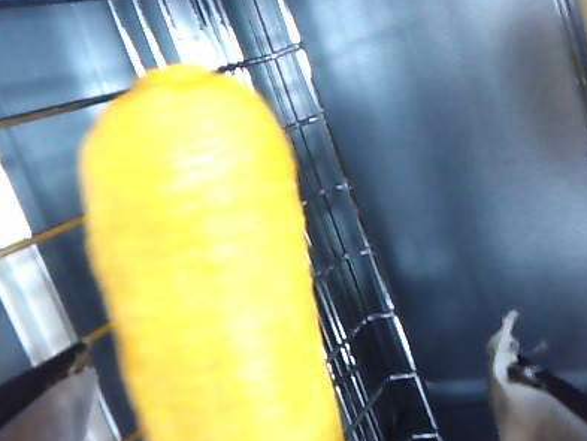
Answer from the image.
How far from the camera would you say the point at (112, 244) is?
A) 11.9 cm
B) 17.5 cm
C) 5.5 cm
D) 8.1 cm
A
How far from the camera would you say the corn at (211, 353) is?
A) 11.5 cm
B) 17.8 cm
A
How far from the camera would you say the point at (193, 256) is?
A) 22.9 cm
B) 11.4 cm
B
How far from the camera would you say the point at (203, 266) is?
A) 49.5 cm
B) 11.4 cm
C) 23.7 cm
B
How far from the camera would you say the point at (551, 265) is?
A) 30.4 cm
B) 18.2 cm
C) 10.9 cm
A
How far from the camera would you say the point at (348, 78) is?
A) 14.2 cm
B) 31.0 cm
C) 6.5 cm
B
